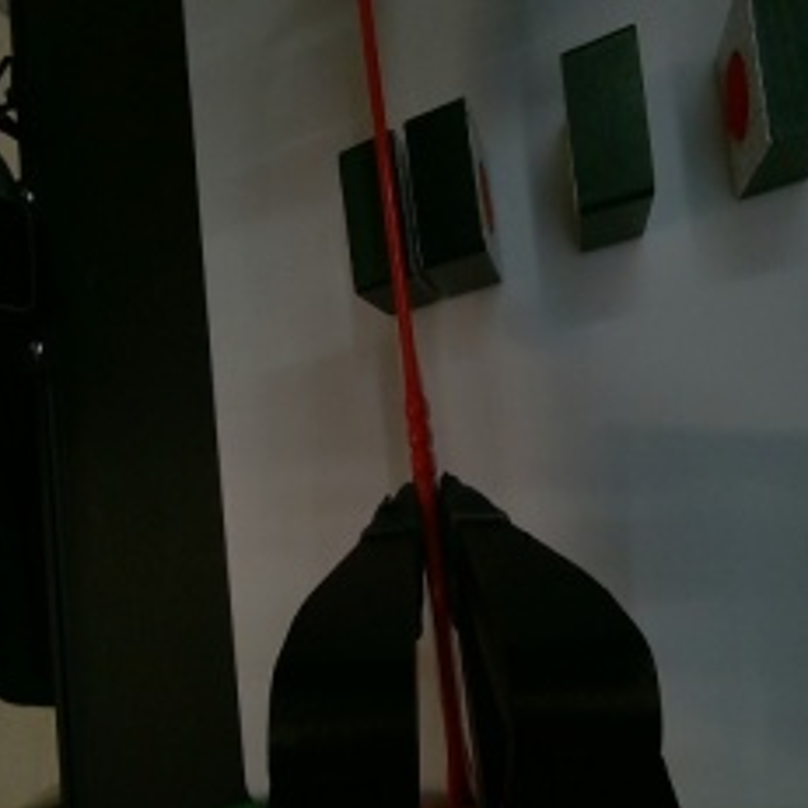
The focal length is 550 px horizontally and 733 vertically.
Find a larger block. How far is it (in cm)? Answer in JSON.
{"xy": [603, 78], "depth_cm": 15.3}
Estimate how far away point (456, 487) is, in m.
0.127
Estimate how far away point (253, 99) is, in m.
0.244
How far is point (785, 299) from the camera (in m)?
0.175
